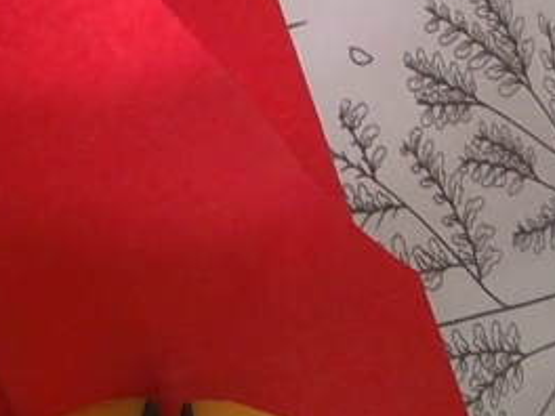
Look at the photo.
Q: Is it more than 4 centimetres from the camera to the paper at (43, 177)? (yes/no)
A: yes
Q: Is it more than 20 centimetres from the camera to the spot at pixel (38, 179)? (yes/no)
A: no
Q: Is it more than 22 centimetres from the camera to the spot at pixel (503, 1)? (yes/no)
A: no
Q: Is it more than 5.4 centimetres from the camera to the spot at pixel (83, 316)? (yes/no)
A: yes
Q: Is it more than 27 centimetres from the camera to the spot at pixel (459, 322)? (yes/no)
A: no
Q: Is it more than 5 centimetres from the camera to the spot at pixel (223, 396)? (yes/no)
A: yes
